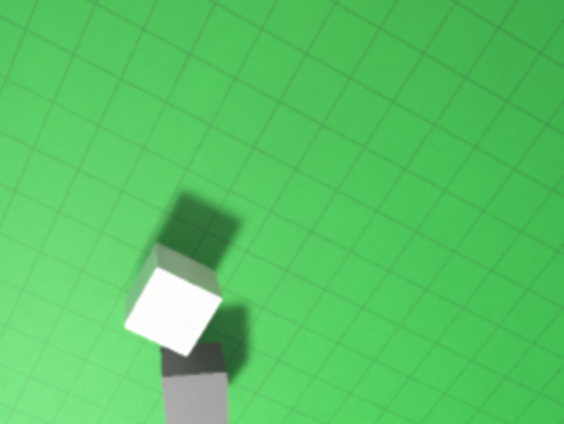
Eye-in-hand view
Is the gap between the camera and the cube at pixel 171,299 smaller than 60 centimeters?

Yes.

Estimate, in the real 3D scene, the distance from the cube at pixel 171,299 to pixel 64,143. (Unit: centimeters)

9.4

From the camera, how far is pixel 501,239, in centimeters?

42.3

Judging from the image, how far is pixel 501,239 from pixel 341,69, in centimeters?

12.8

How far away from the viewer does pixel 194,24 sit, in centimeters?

36.1

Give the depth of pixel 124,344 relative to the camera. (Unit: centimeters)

40.4

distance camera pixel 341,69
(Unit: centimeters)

38.0

